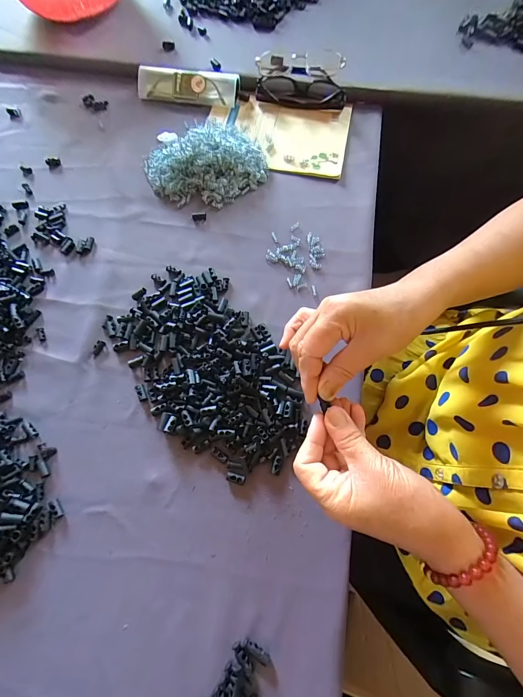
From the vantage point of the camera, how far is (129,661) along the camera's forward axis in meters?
0.30

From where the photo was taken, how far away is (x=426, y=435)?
39.8 cm

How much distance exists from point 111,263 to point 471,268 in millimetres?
402

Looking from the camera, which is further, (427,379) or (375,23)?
(375,23)

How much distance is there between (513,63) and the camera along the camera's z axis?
54.1 centimetres

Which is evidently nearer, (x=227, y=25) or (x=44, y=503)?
(x=44, y=503)

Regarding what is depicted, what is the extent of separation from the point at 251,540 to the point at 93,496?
16.5 centimetres

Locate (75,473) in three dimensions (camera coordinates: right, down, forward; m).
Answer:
(-0.193, 0.130, 0.348)

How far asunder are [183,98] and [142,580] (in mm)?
638

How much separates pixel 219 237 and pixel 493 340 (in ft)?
1.10

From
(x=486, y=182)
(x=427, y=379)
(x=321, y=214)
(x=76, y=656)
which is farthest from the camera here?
(x=486, y=182)

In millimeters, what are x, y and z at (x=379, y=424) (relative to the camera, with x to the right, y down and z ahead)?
(145, 94, 415)

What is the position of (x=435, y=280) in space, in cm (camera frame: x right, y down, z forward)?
(14.7, -5.8, 28.4)

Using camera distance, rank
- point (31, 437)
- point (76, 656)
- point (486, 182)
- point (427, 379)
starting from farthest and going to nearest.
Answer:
point (486, 182), point (427, 379), point (31, 437), point (76, 656)

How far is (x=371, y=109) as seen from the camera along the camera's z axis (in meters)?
0.51

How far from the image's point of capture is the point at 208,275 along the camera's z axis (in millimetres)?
414

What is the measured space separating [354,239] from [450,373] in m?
0.20

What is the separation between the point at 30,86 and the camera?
547 millimetres

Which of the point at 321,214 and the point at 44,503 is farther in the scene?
the point at 321,214

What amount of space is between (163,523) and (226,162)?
44.0 centimetres

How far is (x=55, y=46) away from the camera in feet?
1.89

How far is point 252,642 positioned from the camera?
295mm

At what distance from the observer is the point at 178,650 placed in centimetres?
29.8
